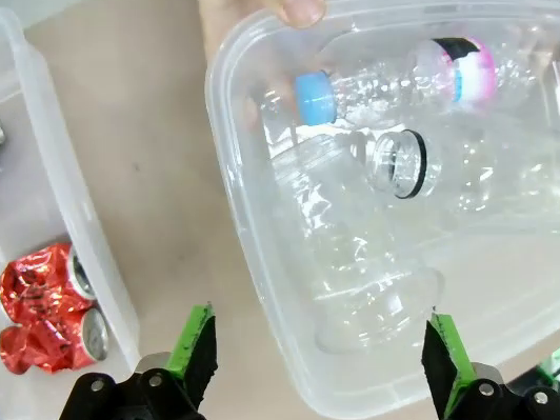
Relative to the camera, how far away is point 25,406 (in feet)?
1.153

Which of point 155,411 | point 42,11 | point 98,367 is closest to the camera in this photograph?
point 155,411

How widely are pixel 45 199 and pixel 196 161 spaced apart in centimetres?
15.3

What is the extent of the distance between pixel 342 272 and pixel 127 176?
0.211 meters

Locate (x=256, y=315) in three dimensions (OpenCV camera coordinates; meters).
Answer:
(-0.024, 0.104, 0.367)

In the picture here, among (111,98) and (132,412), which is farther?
(111,98)

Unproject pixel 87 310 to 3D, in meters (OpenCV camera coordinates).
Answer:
(-0.179, 0.090, 0.315)

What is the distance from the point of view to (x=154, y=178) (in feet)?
1.086

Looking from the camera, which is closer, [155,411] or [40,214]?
[155,411]

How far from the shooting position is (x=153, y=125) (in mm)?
322

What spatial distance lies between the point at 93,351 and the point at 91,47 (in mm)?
278

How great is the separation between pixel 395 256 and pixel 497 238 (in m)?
0.121

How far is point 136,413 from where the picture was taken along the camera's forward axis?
92 mm

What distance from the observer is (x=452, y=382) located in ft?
0.332

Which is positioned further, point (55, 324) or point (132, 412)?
point (55, 324)

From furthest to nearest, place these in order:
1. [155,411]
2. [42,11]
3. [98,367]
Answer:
[98,367]
[42,11]
[155,411]

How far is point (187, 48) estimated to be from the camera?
1.029 feet

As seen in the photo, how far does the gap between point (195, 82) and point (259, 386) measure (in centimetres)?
31.5

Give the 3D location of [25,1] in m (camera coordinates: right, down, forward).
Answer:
(-0.253, -0.208, 0.277)

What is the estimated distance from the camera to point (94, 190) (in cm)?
32.4

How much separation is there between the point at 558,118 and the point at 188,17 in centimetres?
41.5

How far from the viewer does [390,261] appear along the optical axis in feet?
1.109

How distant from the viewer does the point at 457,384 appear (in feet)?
0.316
